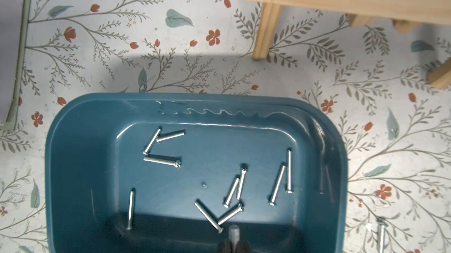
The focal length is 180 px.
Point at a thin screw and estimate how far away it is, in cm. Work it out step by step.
Location: (283, 166)
Opposite edges: (271, 205), (282, 163)
Size in the image = √((282 - 271)² + (205 - 163)²) = 43 px
Physical size ≈ 4.6 cm
Depth = focal length × physical size / size in the image = 180 × 4.6 / 43 = 19.3 cm
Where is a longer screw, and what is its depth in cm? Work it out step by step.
Location: (237, 208)
Opposite edges: (217, 223), (242, 205)
Size in the image = √((242 - 217)² + (223 - 205)²) = 31 px
Physical size ≈ 3.6 cm
Depth = focal length × physical size / size in the image = 180 × 3.6 / 31 = 20.9 cm
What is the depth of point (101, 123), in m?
0.179
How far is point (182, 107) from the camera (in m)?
0.168
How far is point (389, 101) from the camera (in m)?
0.192
